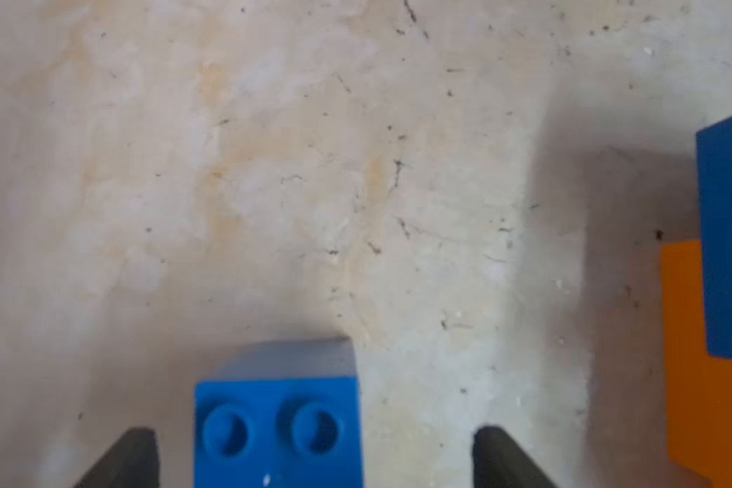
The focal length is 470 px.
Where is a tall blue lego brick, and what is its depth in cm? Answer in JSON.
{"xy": [280, 479], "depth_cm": 8.4}
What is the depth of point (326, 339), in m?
0.162
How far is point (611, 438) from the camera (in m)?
0.150
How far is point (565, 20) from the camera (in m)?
0.178
